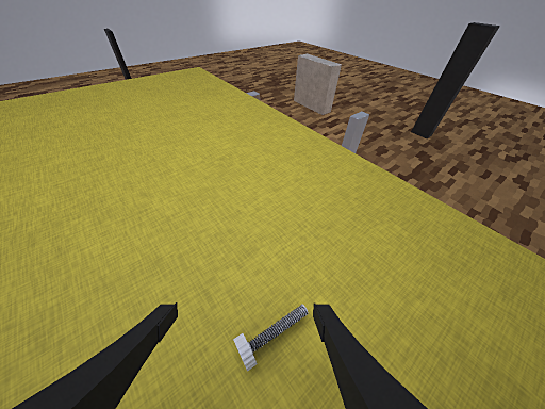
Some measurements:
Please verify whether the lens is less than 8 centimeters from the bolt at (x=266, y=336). No
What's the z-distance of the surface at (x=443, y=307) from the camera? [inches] 6.5 inches
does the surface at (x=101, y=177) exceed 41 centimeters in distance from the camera No
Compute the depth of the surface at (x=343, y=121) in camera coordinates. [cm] 234.2 centimeters
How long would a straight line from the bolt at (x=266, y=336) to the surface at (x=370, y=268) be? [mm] 105 millimeters
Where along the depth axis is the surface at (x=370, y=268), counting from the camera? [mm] 185 millimeters
